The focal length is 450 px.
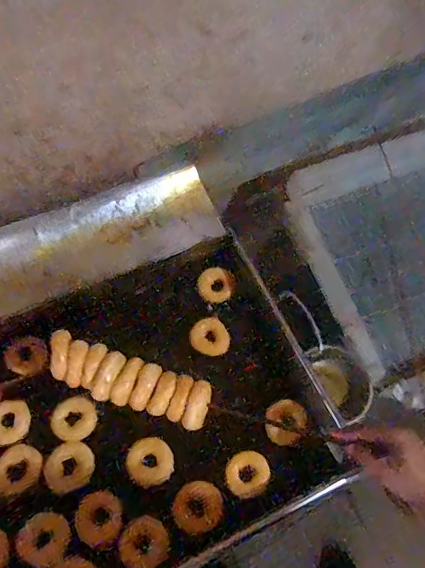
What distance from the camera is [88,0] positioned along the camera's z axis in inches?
28.50

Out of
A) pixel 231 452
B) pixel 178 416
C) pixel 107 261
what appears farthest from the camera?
pixel 107 261

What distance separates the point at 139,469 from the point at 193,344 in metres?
0.240

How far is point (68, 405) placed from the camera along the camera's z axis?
78.0 centimetres

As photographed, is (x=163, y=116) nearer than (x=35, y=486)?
No

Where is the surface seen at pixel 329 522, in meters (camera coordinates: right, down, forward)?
(0.172, 0.350, 0.656)

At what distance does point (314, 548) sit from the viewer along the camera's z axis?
0.653m

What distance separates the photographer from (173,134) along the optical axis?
0.810 metres

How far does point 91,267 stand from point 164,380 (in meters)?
0.268

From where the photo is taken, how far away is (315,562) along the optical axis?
645mm

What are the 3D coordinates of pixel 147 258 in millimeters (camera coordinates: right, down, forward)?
(-125, -49, 858)

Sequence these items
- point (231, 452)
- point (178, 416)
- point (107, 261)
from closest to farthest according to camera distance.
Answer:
point (178, 416) < point (231, 452) < point (107, 261)

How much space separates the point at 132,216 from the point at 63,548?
0.559m

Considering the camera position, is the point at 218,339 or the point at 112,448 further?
the point at 218,339

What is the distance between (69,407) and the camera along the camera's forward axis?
78.0cm

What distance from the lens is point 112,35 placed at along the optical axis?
742 mm

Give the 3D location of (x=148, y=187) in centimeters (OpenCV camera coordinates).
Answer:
(-12.1, -18.1, 83.8)

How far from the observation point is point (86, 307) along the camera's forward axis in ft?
2.690

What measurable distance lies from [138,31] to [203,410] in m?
0.625

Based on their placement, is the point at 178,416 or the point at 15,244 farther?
the point at 15,244

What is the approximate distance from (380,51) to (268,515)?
83.4 centimetres

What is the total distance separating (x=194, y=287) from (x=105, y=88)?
38.8cm

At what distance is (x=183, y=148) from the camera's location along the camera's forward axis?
2.744 feet
